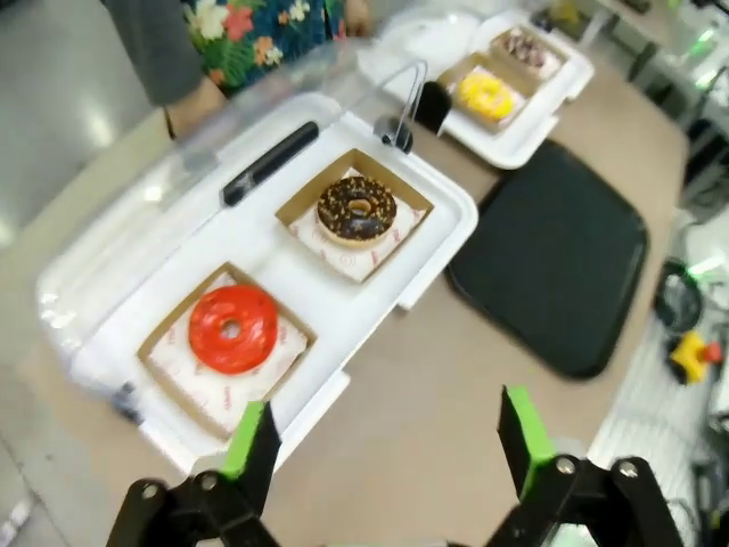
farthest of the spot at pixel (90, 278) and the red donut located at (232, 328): The red donut located at (232, 328).
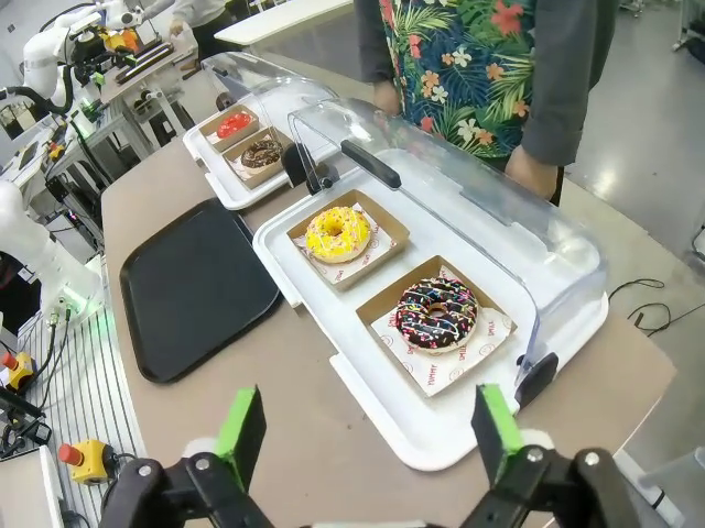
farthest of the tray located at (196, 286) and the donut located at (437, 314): The tray.
